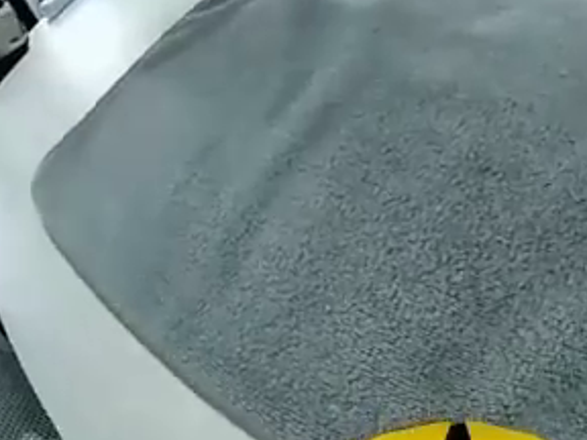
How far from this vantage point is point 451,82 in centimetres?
17.8

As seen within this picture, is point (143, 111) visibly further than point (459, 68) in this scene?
Yes

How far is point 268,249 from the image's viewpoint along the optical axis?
168 millimetres

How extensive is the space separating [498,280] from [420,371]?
39mm

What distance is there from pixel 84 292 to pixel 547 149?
223 millimetres

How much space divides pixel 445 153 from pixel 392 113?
0.034m

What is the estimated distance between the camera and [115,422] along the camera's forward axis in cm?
15.9

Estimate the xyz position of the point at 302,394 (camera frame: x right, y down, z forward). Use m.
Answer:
(0.000, 0.056, 0.134)

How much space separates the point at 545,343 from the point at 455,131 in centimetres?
9.3

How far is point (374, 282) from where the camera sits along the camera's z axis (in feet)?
0.470

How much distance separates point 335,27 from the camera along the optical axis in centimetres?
23.1

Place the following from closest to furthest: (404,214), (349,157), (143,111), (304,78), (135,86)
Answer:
(404,214), (349,157), (304,78), (143,111), (135,86)

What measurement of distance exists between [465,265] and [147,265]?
0.137m

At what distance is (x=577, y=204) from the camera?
0.128 m

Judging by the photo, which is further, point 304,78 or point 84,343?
point 304,78

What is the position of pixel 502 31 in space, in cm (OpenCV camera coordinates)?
(9.9, -9.9, 18.6)

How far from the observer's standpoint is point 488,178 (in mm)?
147

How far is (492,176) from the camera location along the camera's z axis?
5.76 inches

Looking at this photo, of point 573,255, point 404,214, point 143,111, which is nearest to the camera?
point 573,255

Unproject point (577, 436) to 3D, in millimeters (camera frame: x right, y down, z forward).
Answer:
(76, 64, 92)

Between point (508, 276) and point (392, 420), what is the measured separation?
0.060 m

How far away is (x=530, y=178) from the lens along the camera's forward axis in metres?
0.140

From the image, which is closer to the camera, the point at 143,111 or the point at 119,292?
the point at 119,292
